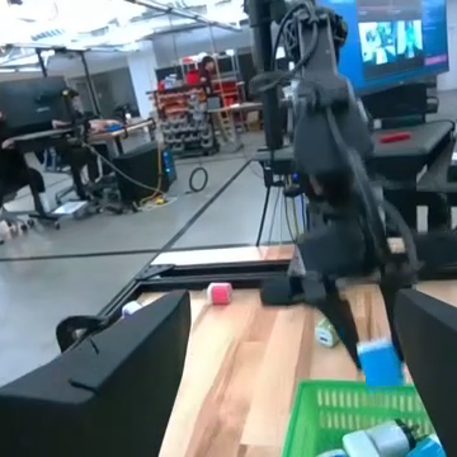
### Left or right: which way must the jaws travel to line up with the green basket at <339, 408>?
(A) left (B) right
B

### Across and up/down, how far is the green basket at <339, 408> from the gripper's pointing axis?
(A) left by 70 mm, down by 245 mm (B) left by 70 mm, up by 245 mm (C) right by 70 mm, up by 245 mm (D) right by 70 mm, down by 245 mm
D

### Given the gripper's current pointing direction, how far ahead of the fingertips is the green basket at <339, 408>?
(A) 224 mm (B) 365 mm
A

